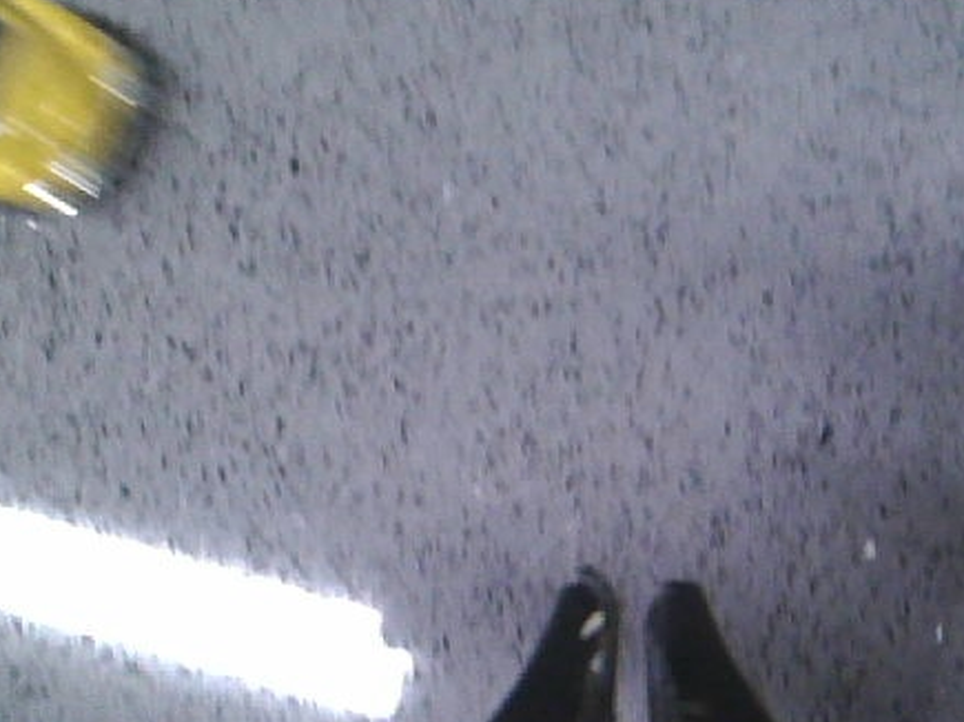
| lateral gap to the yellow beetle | 12.1 cm to the left. |
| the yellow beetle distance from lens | 22.4 cm. |
